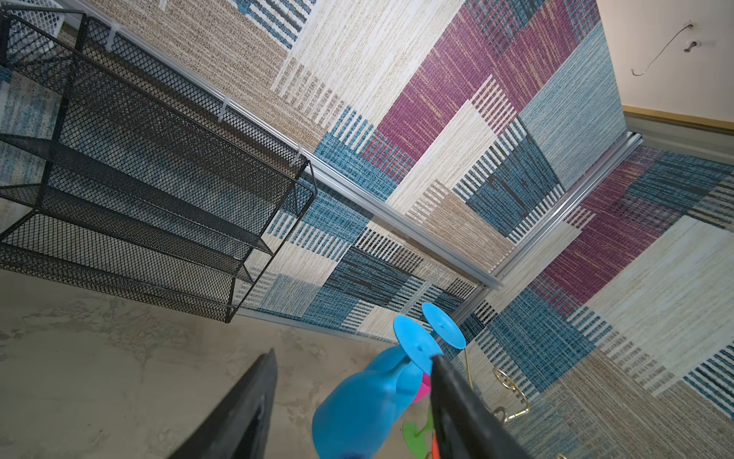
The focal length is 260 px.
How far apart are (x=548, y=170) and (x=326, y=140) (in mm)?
660

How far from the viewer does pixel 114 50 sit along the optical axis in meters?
0.333

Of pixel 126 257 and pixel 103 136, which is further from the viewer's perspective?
pixel 126 257

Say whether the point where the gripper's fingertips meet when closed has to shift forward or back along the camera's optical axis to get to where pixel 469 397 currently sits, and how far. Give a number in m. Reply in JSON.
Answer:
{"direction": "back", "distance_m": 0.020}

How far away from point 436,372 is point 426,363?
0.208 meters

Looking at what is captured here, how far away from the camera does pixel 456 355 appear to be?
942 mm

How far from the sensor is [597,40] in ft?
1.837

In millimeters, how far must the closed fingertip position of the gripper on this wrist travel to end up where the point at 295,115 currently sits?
458

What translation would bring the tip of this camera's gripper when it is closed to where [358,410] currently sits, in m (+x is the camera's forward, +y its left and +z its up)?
(0.193, -0.007, -0.146)

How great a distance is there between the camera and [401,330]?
28.8cm

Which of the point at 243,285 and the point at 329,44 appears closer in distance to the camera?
the point at 329,44

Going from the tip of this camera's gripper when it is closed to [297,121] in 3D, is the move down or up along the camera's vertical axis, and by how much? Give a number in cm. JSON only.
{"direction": "up", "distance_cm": 22.6}

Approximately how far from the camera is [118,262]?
1.525 ft

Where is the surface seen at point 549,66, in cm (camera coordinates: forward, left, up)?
(55.9, -43.2, 31.6)

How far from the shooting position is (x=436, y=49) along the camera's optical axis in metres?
0.476

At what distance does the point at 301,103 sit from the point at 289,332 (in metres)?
0.508

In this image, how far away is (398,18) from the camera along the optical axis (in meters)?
0.434

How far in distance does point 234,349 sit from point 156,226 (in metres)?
0.276

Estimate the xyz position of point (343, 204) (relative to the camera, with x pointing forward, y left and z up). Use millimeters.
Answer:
(604, 23, 40)

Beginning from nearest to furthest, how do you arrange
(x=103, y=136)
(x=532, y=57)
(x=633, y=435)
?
1. (x=103, y=136)
2. (x=532, y=57)
3. (x=633, y=435)

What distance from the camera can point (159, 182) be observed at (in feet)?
1.524

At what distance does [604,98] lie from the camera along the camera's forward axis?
0.656 m

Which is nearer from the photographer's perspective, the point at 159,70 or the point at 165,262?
the point at 159,70

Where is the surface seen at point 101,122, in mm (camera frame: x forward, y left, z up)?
(390, 382, 141)

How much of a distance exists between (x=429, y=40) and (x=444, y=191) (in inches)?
12.72

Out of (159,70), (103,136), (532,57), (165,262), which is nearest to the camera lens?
(159,70)

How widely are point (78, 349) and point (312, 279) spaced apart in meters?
0.431
